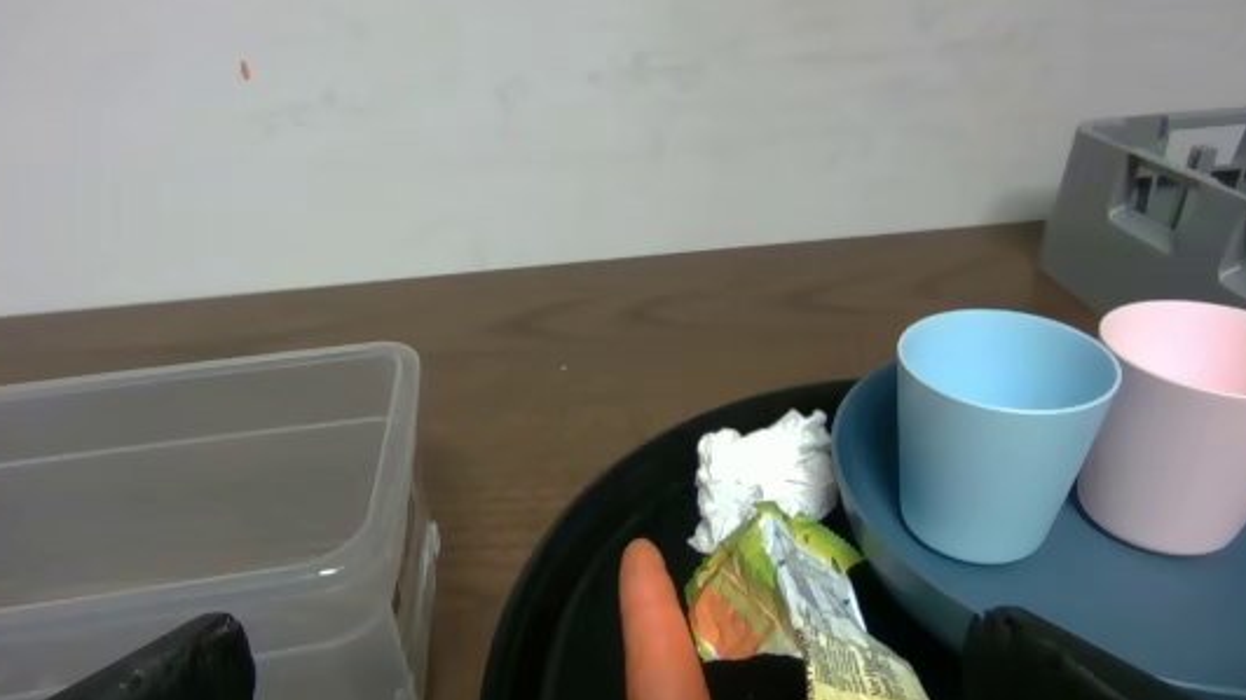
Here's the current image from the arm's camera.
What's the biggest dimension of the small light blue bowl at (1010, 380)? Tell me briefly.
It's about 10.0 centimetres long.
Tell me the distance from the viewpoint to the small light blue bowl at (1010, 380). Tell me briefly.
Depth: 31.3 centimetres.
